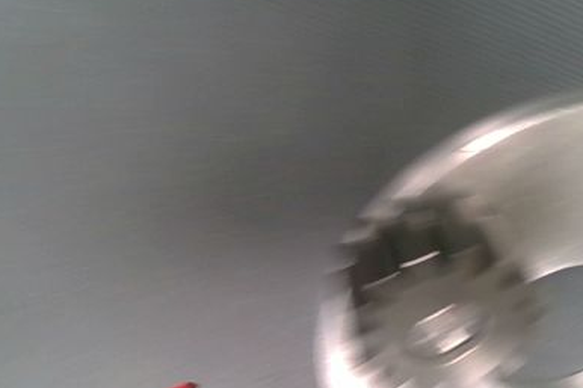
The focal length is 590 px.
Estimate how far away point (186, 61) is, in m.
0.118
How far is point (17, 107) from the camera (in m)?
0.121
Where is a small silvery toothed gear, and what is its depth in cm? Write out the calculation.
Position in the image: (446, 308)
Edge pixels: (353, 311), (522, 279)
Size in the image = √((522 - 353)² + (311 - 279)²) = 172 px
Physical size ≈ 3.6 cm
Depth = focal length × physical size / size in the image = 590 × 3.6 / 172 = 12.3 cm
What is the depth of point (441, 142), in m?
0.132
